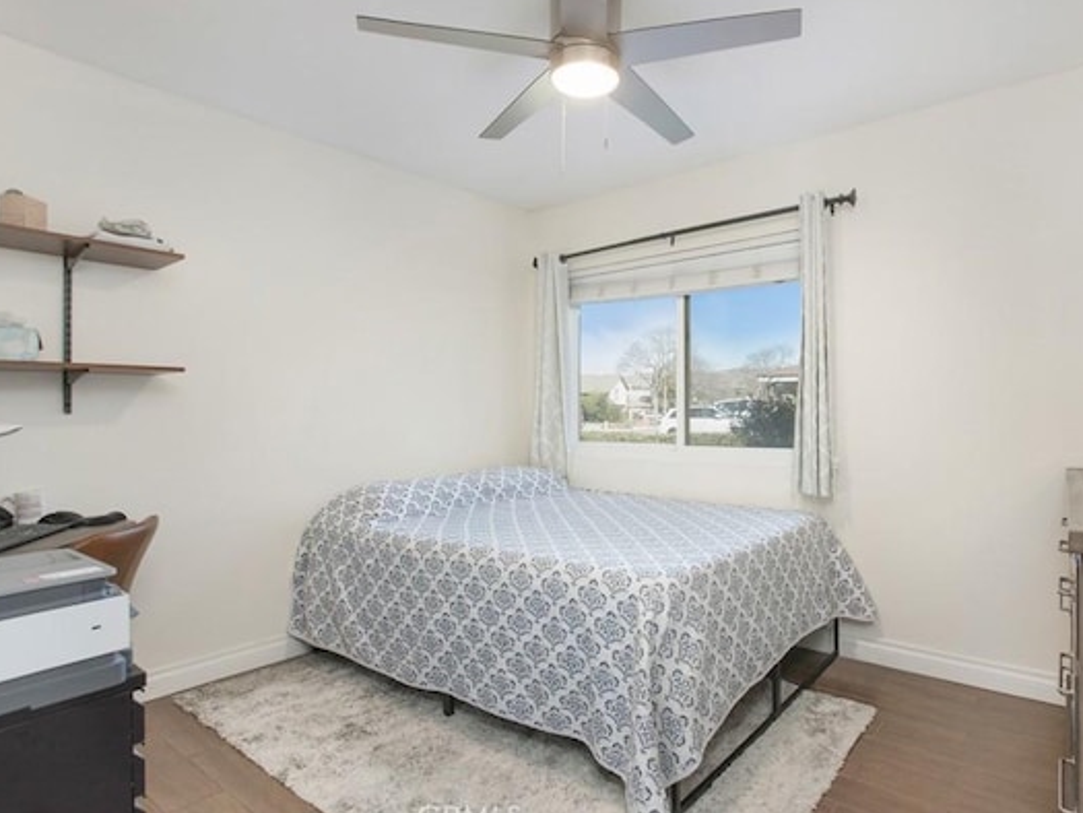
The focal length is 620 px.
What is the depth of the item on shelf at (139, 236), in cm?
235.8
